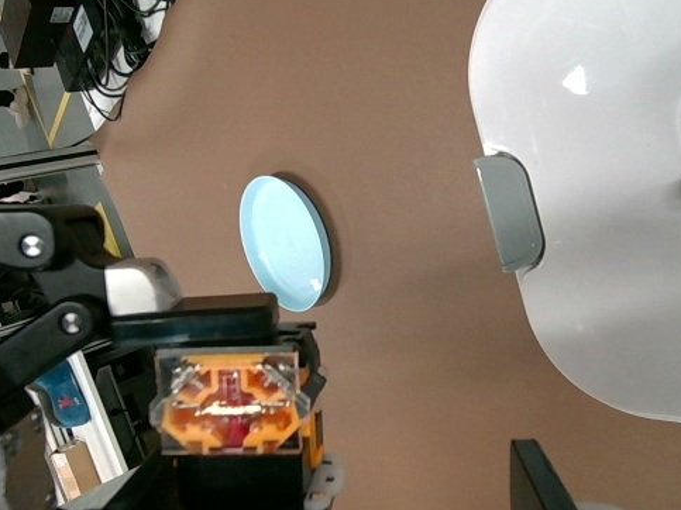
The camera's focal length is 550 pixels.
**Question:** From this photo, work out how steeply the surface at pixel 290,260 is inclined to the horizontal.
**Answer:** 0 deg.

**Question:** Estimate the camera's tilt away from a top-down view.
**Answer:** 53 deg.

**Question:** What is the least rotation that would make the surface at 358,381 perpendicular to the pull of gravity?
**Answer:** 0 deg.

